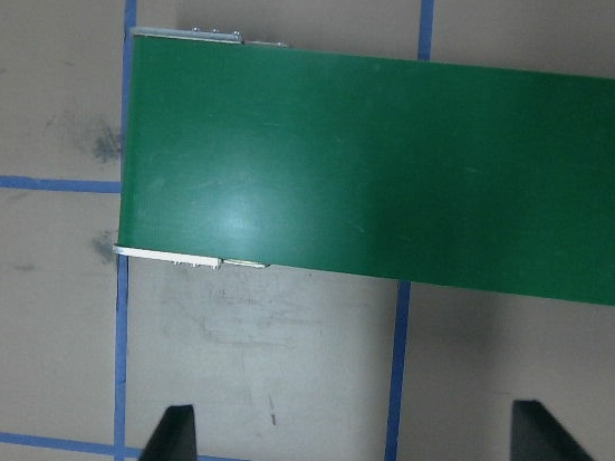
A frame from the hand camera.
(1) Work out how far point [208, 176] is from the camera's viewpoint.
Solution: Maybe 36.5 centimeters.
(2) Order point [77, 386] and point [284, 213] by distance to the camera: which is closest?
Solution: Closer: point [284, 213]
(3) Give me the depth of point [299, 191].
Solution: It's 36.0 centimeters away.
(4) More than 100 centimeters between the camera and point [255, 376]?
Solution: No
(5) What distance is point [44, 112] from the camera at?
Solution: It's about 44.6 centimeters away.
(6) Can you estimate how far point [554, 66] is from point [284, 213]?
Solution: About 24.4 centimeters apart.
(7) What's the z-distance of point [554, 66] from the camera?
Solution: It's roughly 40.3 centimeters from the lens.
